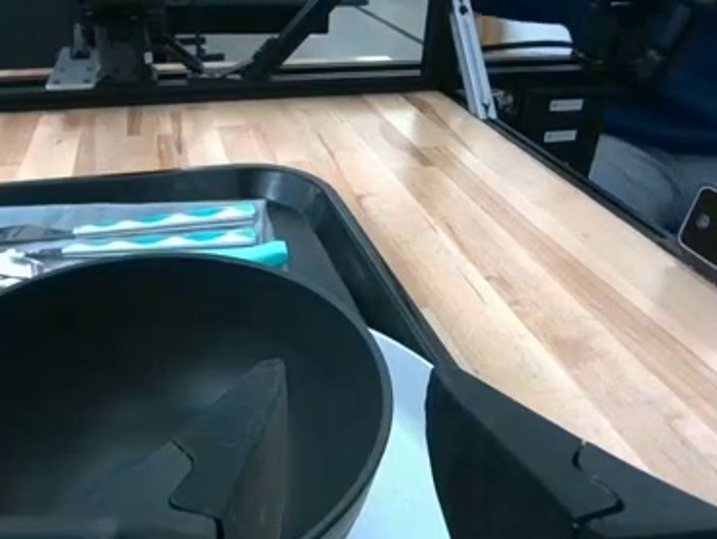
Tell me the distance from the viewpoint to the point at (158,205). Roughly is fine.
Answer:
0.44 meters
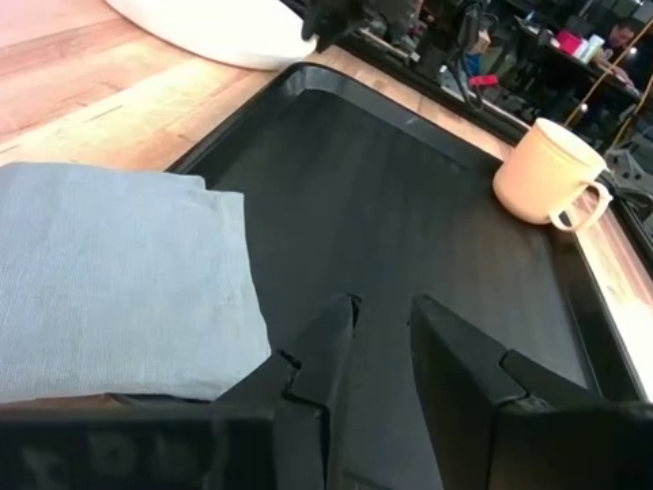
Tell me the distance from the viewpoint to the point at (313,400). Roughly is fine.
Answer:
0.06 meters
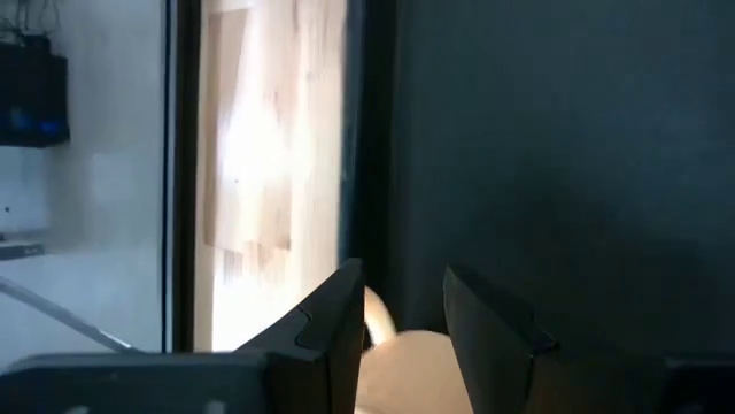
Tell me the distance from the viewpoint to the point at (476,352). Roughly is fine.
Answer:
0.08 meters
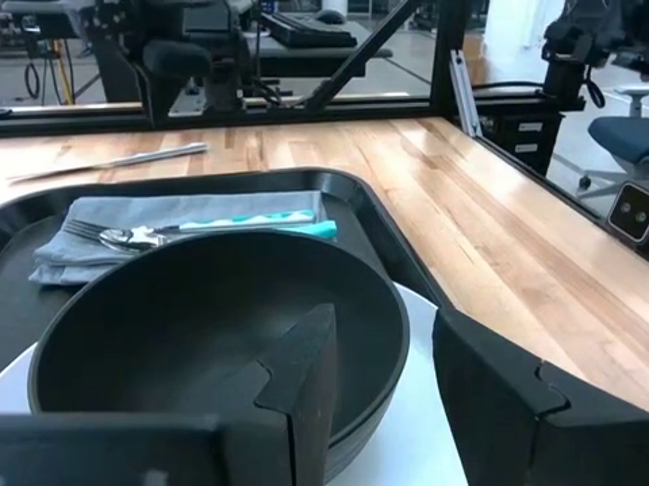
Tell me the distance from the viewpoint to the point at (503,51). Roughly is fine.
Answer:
3.47 meters
